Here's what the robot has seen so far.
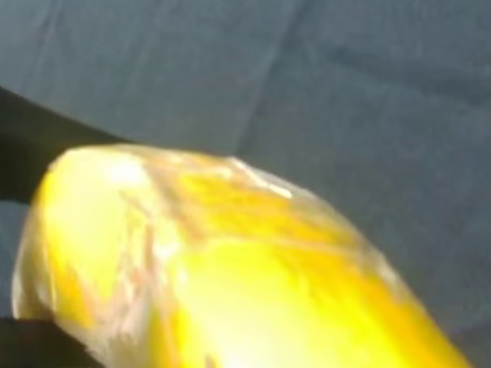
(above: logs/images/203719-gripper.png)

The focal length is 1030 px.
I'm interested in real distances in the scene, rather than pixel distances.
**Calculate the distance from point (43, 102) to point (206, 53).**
The 3D distance between point (43, 102) and point (206, 53) comes to 0.125 m.

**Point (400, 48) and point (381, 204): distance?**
The vector from point (400, 48) to point (381, 204) has a length of 0.055 m.

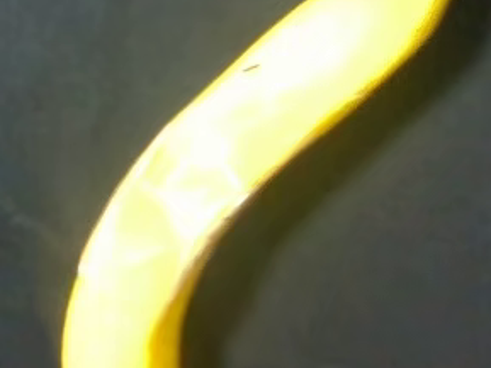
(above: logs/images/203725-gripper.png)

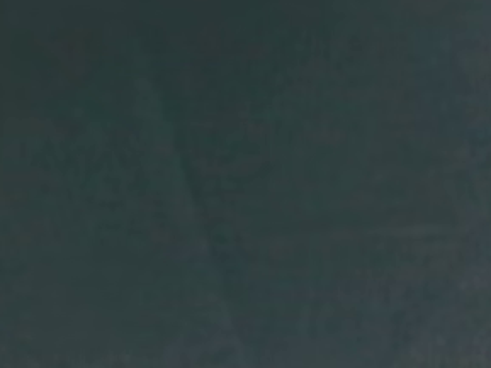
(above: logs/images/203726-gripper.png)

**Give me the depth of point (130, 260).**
From the lens, point (130, 260) is about 0.427 m away.

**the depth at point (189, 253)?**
The range from the camera to point (189, 253) is 0.431 m.

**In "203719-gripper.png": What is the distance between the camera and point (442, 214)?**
The estimated depth of point (442, 214) from the camera is 0.345 m.

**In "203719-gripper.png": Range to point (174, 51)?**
From the lens, point (174, 51) is about 0.459 m away.

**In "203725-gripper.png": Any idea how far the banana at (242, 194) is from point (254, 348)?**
The banana at (242, 194) and point (254, 348) sit about 0.061 m from each other.

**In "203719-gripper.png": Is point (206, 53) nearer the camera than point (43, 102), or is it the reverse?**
Looking at point (206, 53) and point (43, 102), the camera sits closer to point (206, 53).

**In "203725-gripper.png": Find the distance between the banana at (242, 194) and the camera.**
The banana at (242, 194) sits 0.301 m from the camera.

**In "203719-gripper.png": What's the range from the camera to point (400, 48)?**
Looking through the camera, point (400, 48) is about 0.368 m away.

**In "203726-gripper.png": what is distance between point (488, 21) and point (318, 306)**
Between point (488, 21) and point (318, 306), the distance is 0.195 m.

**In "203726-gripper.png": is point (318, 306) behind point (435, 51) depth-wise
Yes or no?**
no

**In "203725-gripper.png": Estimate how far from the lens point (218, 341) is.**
As far as I can tell, point (218, 341) is 0.339 m from the camera.

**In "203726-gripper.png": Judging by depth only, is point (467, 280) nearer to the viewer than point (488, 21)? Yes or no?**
yes

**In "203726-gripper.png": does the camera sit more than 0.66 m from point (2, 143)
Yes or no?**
no

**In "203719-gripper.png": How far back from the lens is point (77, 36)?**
As far as I can tell, point (77, 36) is 0.517 m from the camera.

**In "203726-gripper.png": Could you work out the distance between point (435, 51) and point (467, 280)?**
The real-world distance between point (435, 51) and point (467, 280) is approximately 0.131 m.

